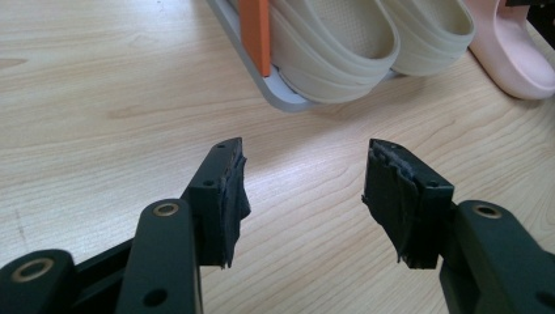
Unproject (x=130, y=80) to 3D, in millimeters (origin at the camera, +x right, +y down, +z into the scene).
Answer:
(-104, -54, 199)

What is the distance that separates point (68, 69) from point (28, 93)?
0.028 metres

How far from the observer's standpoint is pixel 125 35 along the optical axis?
0.698ft

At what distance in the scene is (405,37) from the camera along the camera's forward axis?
250 mm

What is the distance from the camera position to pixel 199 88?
21.5 cm

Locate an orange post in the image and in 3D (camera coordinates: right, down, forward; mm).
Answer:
(255,33), at (-16, -91, 208)

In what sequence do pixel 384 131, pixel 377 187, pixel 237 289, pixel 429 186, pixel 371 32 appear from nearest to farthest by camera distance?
pixel 429 186, pixel 377 187, pixel 237 289, pixel 371 32, pixel 384 131

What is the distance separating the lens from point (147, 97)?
198 millimetres

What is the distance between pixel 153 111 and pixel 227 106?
0.170 feet

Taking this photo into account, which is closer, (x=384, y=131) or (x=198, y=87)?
(x=198, y=87)

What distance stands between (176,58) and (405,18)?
0.195 metres

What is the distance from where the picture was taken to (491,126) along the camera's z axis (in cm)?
31.7

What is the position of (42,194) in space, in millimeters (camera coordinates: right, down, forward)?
(-129, 20, 154)

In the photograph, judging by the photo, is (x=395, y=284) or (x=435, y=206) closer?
(x=435, y=206)

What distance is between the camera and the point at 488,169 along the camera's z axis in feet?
0.934

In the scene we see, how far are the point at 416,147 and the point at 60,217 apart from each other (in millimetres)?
275

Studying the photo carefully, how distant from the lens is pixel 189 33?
23.3 cm

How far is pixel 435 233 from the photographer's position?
7.7cm
